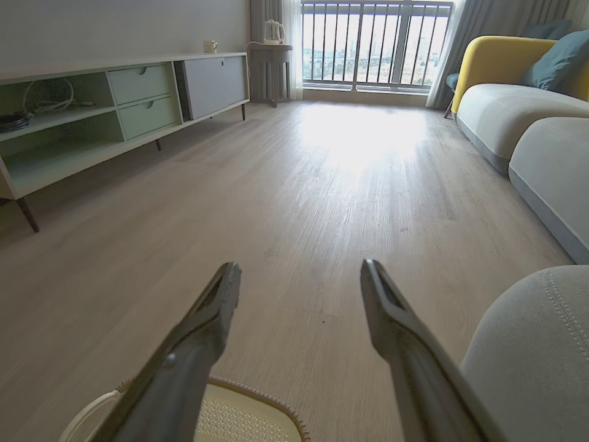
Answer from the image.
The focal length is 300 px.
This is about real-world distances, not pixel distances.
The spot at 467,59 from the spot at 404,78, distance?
106.1 cm
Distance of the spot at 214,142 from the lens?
203.1 cm
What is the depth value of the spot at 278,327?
72.8 cm
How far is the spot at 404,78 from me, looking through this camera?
325.5 cm
